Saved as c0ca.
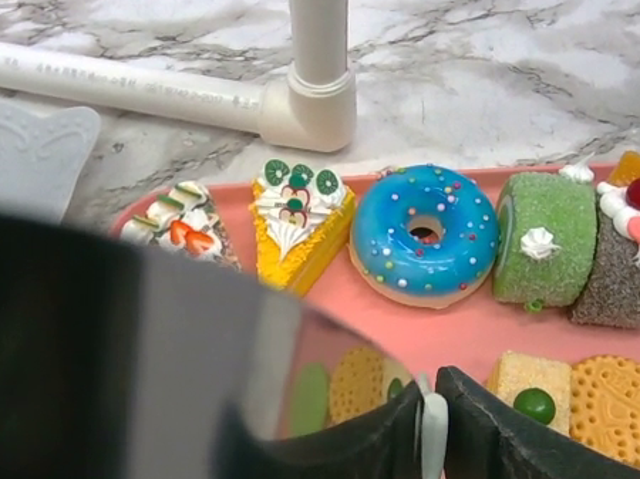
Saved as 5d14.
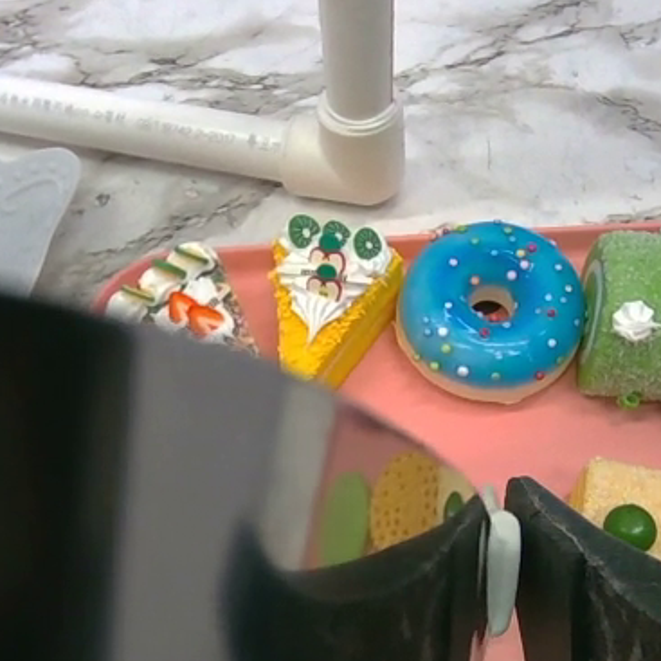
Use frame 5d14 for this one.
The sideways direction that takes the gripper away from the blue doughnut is left.
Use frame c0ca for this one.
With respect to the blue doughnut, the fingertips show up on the left side of the frame.
